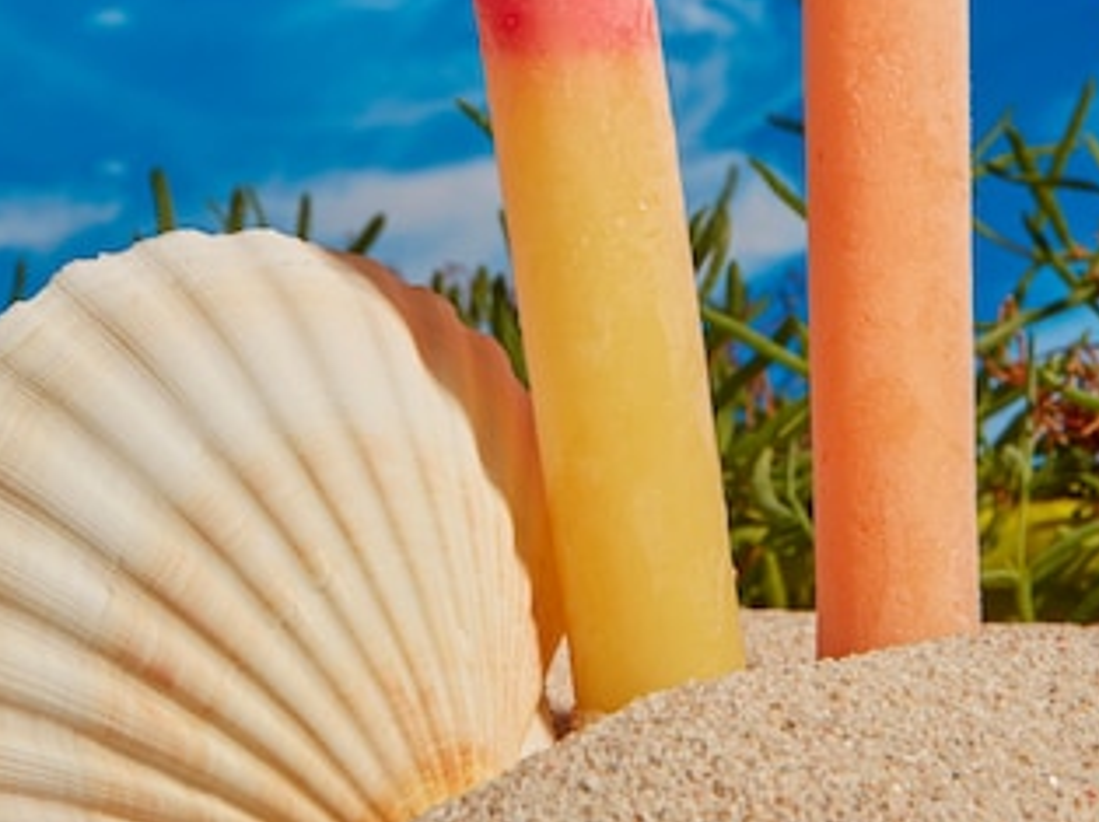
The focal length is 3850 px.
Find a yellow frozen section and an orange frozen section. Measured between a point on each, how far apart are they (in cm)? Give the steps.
Yellow frozen section: pixel (614, 372), depth: about 62.4 cm
Orange frozen section: pixel (890, 36), depth: about 63.4 cm
Offset across the image: about 7.1 cm
Depth offset = 63.4 - 62.4 = 1.0 cm
Total distance = sqrt(offset across the image^2 + depth offset^2) = sqrt(7.1^2 + 1.0^2) = 7.2 cm
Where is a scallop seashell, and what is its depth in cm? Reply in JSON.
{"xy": [208, 564], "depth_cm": 60.9}
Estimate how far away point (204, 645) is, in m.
0.608
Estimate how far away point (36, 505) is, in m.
0.613
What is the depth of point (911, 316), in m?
0.639
